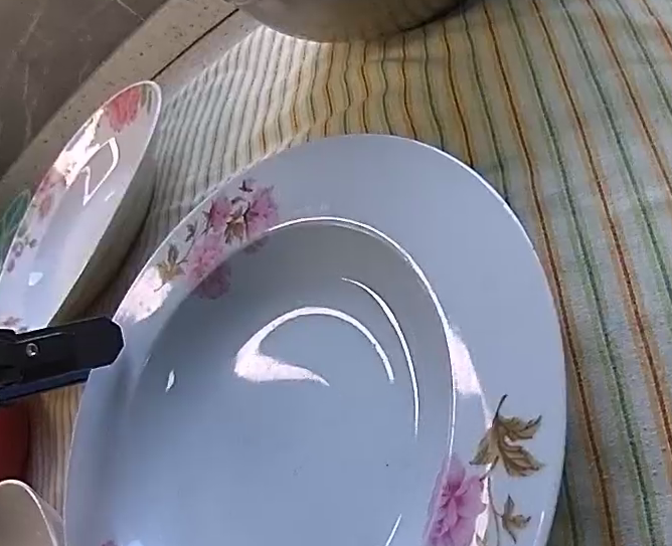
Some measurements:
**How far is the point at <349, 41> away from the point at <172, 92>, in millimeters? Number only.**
267

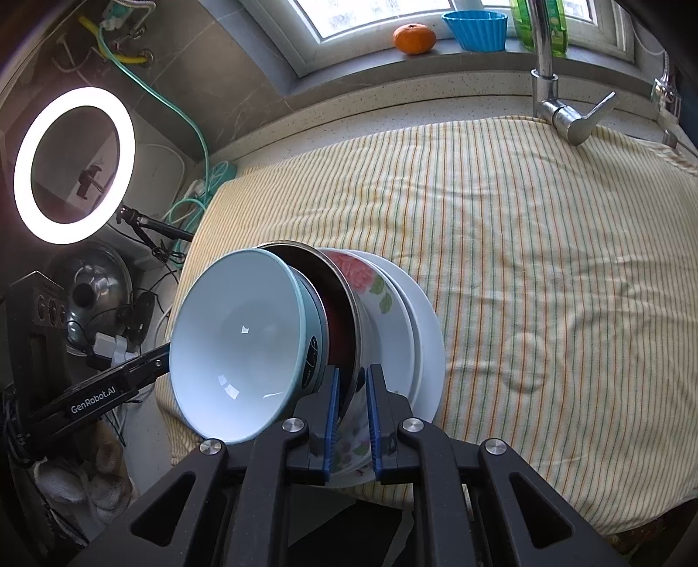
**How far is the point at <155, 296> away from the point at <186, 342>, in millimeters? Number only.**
505

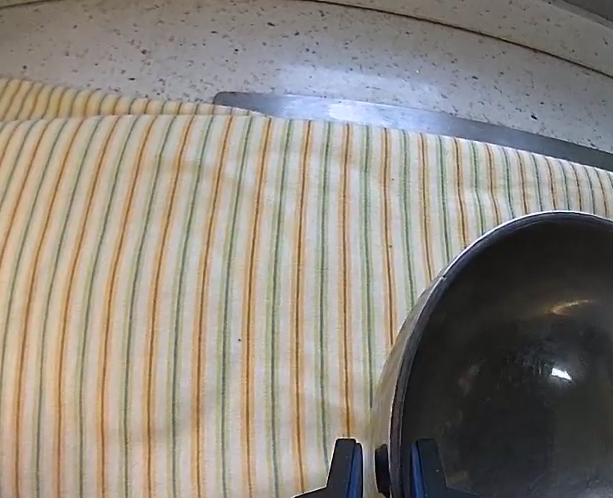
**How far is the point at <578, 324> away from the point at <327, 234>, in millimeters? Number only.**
106

